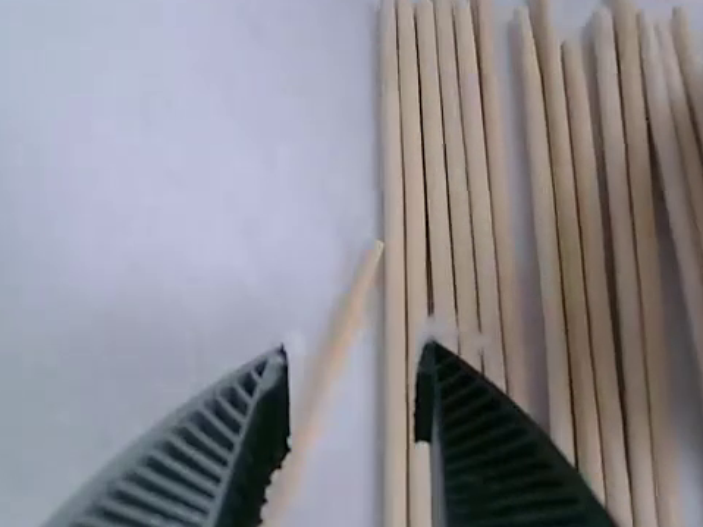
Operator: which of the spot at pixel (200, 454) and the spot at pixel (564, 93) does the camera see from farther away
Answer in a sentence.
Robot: Between the spot at pixel (564, 93) and the spot at pixel (200, 454), the one that lies farther from the camera is the spot at pixel (564, 93).
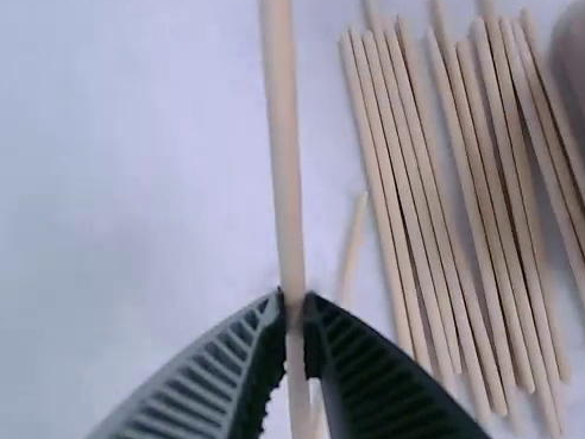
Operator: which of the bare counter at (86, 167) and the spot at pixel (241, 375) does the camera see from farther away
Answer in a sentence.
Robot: Between the spot at pixel (241, 375) and the bare counter at (86, 167), the one that lies farther from the camera is the bare counter at (86, 167).
